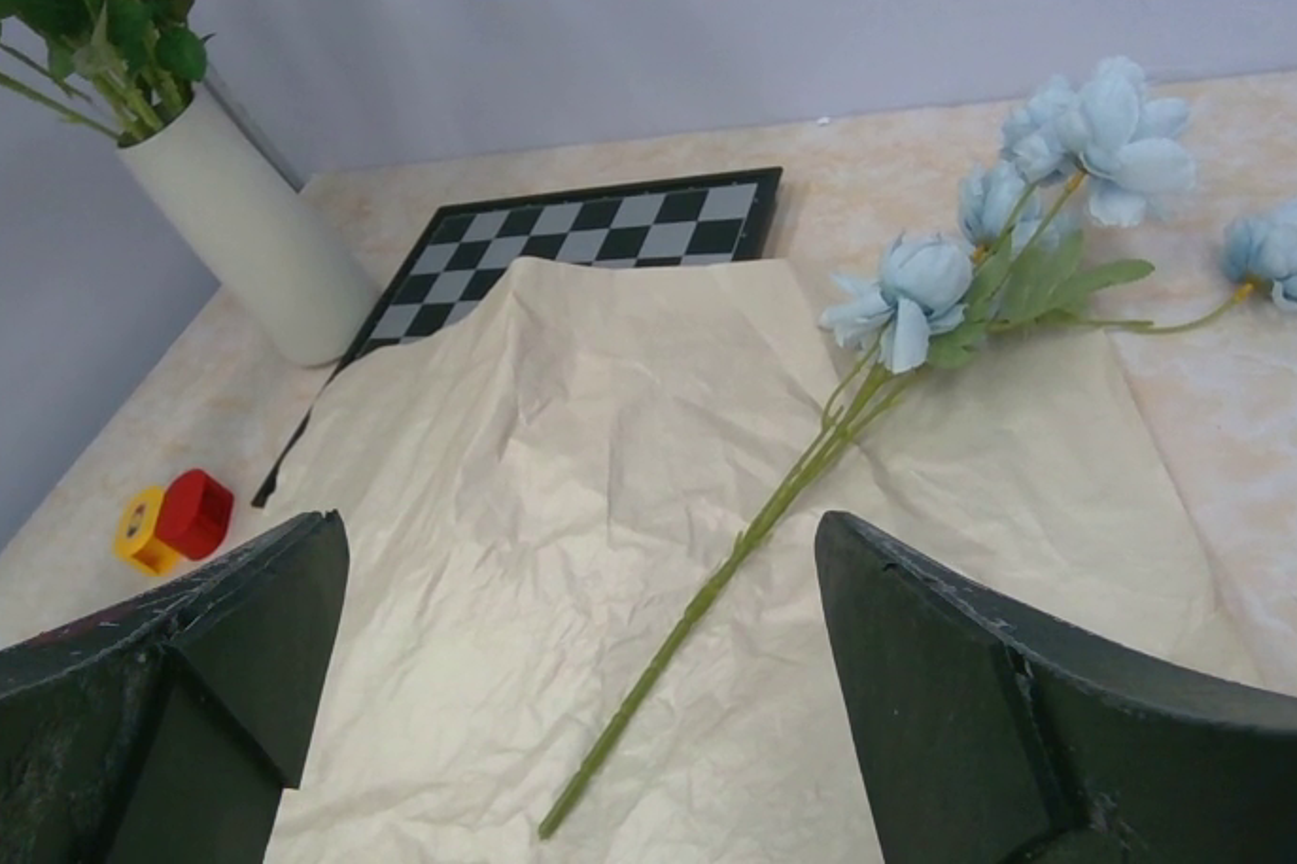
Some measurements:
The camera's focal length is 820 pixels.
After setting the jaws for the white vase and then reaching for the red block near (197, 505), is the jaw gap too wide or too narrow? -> too wide
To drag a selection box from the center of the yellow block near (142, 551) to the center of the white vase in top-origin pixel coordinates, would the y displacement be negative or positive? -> negative
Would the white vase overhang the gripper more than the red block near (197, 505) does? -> yes
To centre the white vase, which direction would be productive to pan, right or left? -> left
